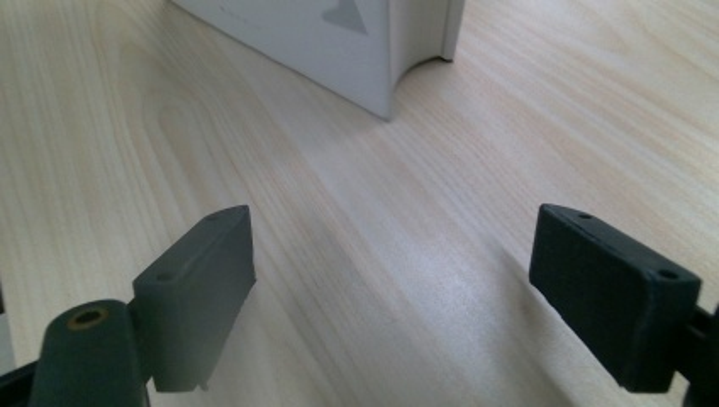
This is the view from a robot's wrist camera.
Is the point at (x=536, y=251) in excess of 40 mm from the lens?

Yes.

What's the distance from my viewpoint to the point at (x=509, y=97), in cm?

14.2 cm.

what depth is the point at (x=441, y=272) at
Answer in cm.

11.4 cm.

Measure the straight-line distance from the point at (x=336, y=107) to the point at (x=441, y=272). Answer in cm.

7.7 cm.

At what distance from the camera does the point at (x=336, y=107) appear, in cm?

14.7 cm.

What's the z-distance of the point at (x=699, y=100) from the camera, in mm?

133 mm.

